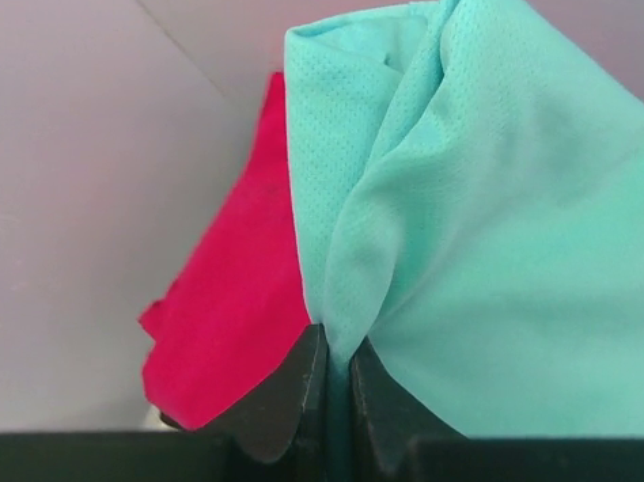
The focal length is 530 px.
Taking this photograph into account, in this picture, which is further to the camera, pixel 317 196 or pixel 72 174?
pixel 72 174

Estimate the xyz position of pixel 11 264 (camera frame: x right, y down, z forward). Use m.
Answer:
(-0.194, 0.015, 0.338)

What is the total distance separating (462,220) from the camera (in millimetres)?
146

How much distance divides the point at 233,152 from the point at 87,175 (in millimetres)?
128

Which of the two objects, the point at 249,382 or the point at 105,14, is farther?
the point at 105,14

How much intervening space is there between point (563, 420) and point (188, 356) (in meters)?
0.211

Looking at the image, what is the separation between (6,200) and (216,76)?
6.54 inches

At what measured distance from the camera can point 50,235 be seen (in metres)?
0.353

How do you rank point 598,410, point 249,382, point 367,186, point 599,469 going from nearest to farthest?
point 599,469
point 367,186
point 598,410
point 249,382

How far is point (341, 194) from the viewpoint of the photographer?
132 mm

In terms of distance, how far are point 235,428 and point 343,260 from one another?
0.192ft

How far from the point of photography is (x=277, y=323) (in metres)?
0.287

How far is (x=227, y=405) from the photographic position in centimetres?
28.4

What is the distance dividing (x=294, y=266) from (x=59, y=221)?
170 mm

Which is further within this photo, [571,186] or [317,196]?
[571,186]

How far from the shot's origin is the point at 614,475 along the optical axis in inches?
1.17

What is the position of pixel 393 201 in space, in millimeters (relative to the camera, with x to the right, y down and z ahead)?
(18, -10, 133)

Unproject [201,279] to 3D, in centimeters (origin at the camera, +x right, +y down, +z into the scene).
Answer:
(-7.3, 2.3, 32.7)

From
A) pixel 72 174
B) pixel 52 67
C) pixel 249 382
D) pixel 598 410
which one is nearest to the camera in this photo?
pixel 598 410

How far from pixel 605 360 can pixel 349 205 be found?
11.1 cm

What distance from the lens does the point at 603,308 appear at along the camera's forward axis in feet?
0.552

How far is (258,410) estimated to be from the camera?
0.085 meters

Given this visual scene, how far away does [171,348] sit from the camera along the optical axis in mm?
319
